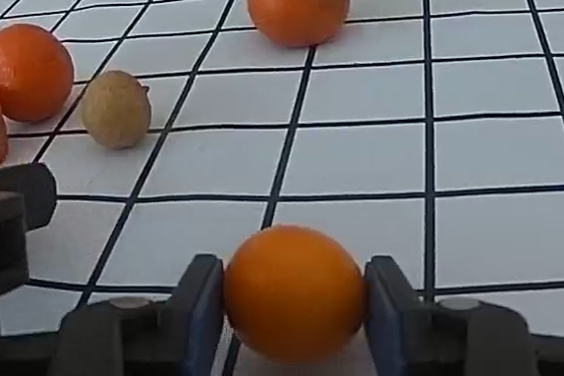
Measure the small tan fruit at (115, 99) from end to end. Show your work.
Physical size ≈ 2.7 cm
Edges: (115, 70), (115, 148)
Apparent size = 148 - 70 = 78 px
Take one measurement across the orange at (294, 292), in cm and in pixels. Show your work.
Physical size ≈ 2.6 cm
Edges: (294, 226), (294, 362)
Apparent size = 362 - 226 = 136 px
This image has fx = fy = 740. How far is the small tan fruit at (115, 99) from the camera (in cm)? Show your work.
Depth = focal length * physical size / apparent size = 740 * 2.7 / 78 = 25.6 cm
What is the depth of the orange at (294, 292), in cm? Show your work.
Depth = focal length * physical size / apparent size = 740 * 2.6 / 136 = 14.1 cm
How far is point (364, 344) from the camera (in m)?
0.166
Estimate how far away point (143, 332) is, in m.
0.099
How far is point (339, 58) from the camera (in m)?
0.290
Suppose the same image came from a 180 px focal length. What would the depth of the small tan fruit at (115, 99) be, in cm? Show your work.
Depth = focal length * physical size / apparent size = 180 * 2.7 / 78 = 6.2 cm
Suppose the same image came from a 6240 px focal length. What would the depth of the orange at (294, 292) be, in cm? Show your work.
Depth = focal length * physical size / apparent size = 6240 * 2.6 / 136 = 119.3 cm
